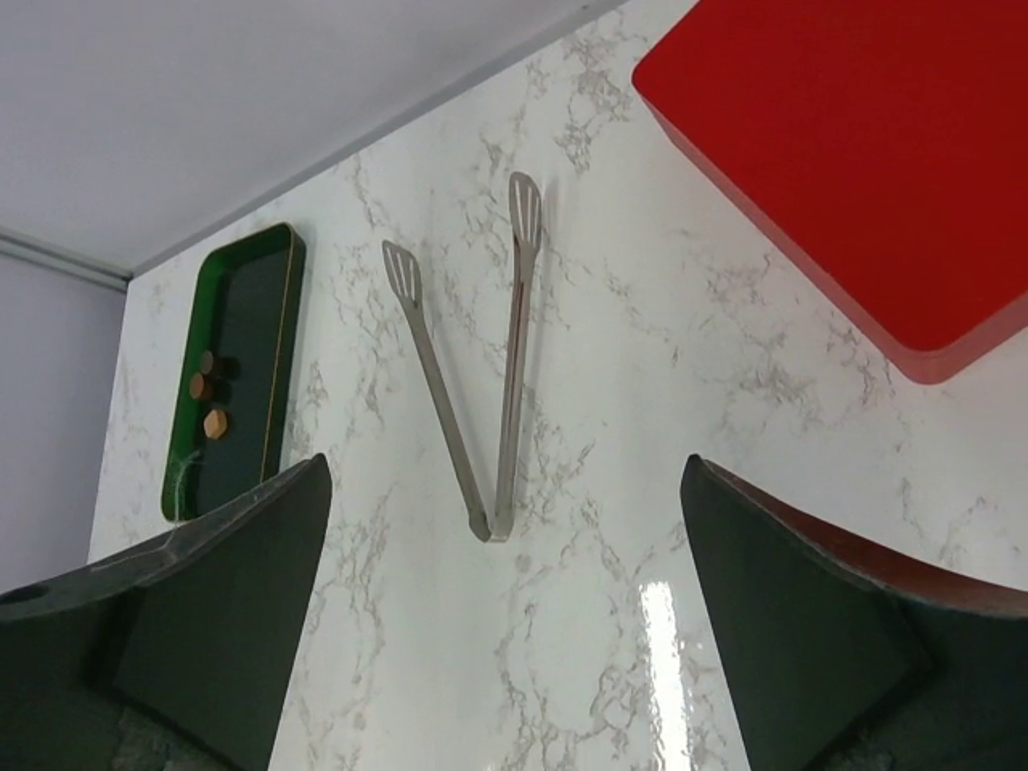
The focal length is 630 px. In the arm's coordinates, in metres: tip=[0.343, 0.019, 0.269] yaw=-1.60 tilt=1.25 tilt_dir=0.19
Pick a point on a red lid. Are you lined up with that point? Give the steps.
Red lid: pixel (861, 127)
Spot straight below the gripper: (764, 540)
Error right in the image ≈ 0.089 m
Error up in the image ≈ 0.184 m
Image right, in the arm's axes = (cos(yaw), sin(yaw)) = (cos(-1.60), sin(-1.60)) = (-0.029, -1.000)
Image up, in the arm's axes = (-sin(yaw), cos(yaw)) = (1.000, -0.029)
Move = error right × image right + error up × image up = 0.089 × (-0.029, -1.000) + 0.184 × (1.000, -0.029) = (0.181, -0.094) m
Goal = tip + move = (0.343, 0.019) + (0.181, -0.094) = (0.524, -0.075) m
Distance to move = √(0.181² + (-0.094)²) = 0.204 m
Lined up (within 0.02 m)? 0.204 ≥ 0.02, so no
